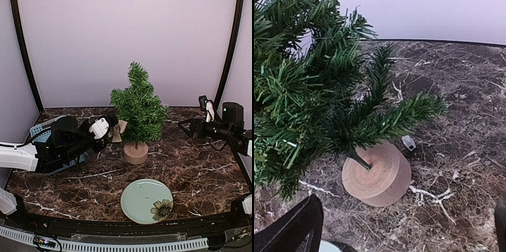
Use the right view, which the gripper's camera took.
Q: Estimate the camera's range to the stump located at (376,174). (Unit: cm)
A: approximately 31.5 cm
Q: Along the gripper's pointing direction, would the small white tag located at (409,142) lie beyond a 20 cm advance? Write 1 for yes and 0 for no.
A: 1
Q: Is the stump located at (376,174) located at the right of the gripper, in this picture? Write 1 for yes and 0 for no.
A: 0
